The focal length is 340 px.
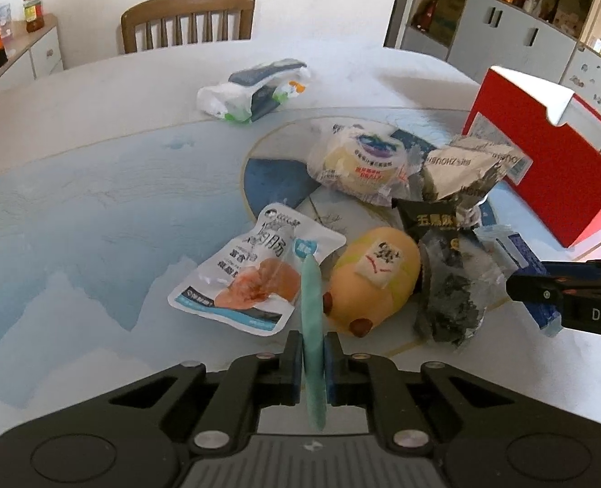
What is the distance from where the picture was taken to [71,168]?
10.80 inches

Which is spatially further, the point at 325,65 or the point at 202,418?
the point at 325,65

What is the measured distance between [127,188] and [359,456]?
0.904ft

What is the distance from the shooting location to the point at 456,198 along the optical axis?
239 mm

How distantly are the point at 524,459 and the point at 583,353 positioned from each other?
23.6cm

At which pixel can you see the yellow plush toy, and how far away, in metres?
(379, 282), 0.168 metres

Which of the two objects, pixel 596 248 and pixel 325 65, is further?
pixel 325 65

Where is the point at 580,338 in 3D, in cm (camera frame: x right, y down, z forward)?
(22.6, 7.2, 19.6)

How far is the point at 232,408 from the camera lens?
0.229 ft

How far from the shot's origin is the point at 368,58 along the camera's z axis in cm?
56.6

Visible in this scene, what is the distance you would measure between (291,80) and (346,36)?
107.6 centimetres

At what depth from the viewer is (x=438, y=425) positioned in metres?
0.072

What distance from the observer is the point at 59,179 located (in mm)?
263

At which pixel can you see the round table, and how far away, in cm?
[88, 210], 24.1 cm

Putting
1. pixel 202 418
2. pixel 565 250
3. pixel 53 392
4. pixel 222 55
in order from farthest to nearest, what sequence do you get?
pixel 222 55
pixel 565 250
pixel 53 392
pixel 202 418

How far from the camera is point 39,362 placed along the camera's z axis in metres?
0.155

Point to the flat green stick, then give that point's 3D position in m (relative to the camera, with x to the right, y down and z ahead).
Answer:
(311,314), at (0.004, 0.028, 0.134)

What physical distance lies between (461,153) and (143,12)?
3.462 ft

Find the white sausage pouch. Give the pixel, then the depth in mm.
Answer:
(247, 269), 186 mm

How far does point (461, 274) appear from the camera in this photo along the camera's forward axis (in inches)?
7.48

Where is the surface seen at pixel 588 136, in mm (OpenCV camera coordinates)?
(466, -187, 384)
